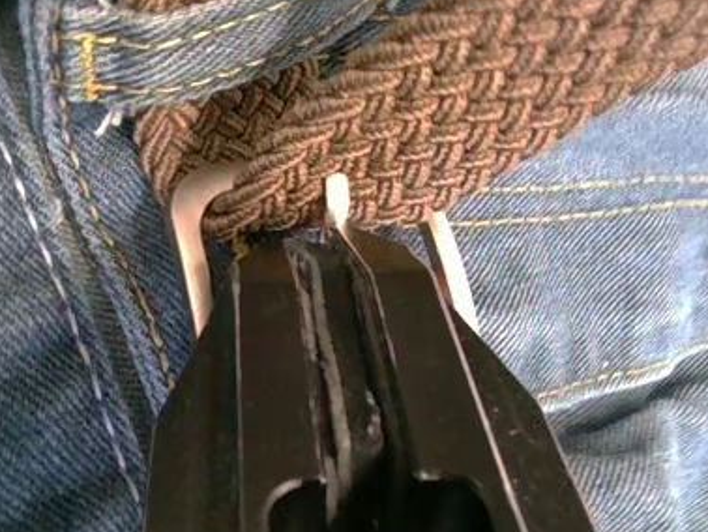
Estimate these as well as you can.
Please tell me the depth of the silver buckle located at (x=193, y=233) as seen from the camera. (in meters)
0.097 m
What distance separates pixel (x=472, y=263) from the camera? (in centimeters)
12.8 cm
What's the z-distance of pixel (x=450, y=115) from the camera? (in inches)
3.7 in
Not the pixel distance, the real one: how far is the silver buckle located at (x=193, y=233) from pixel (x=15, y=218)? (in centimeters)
2.3 cm
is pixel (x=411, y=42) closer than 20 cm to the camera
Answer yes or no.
yes
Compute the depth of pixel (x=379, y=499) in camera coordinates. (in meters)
0.064 m
